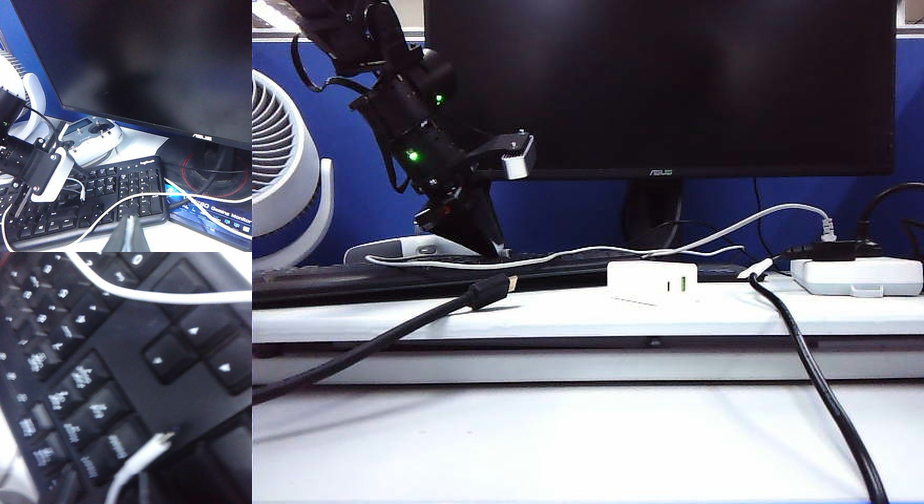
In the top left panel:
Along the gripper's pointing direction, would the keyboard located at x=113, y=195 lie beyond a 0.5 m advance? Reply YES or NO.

NO

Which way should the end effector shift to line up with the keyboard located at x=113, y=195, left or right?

left

